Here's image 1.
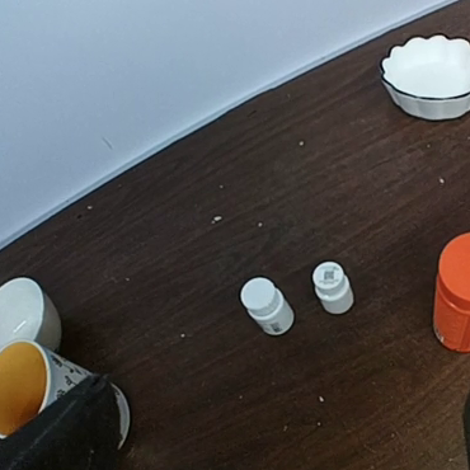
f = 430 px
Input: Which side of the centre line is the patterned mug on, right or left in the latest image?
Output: Left.
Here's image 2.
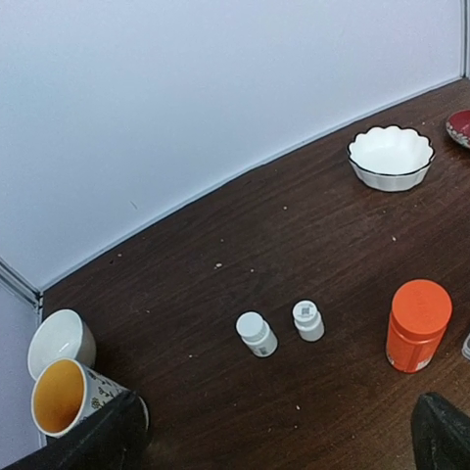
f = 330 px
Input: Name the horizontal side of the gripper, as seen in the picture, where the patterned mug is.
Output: Left.
